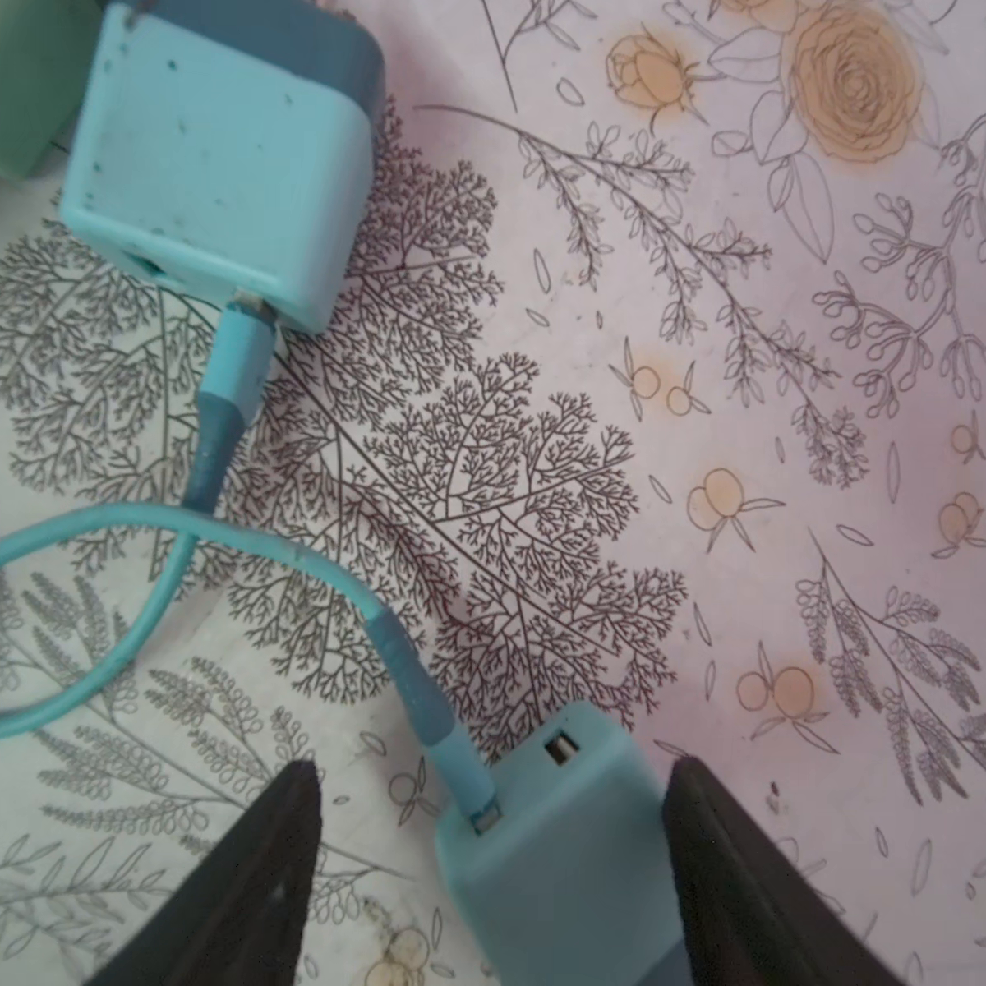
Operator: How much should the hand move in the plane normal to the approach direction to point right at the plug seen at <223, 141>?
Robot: 4.1 cm left / 9.3 cm up
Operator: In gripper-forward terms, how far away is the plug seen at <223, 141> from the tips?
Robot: Approximately 4.0 cm
